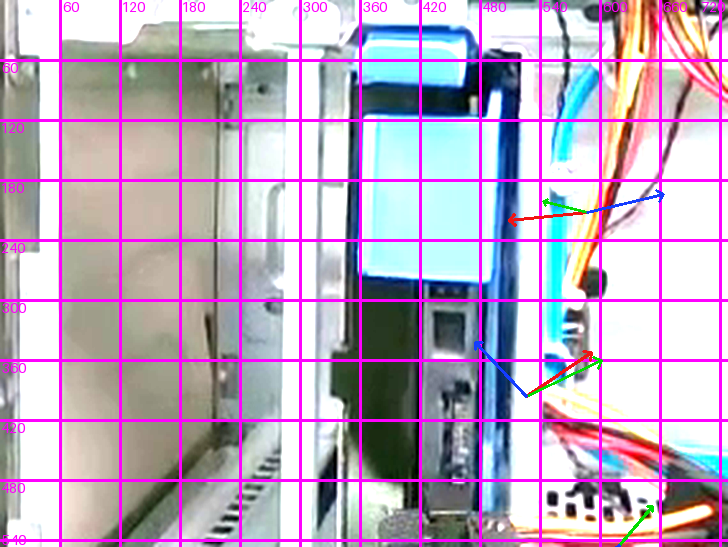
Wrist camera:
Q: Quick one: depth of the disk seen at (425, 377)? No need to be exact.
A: 172 mm
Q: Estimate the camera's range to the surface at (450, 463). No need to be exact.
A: 175 mm
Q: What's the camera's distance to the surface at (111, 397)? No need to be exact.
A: 244 mm
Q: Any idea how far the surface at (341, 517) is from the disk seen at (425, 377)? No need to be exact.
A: 30 mm
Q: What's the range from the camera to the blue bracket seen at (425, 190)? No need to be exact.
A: 162 mm
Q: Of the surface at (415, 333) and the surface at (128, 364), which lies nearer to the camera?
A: The surface at (415, 333)
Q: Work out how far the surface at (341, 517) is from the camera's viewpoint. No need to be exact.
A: 181 mm
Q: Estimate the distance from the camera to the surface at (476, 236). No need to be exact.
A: 162 mm
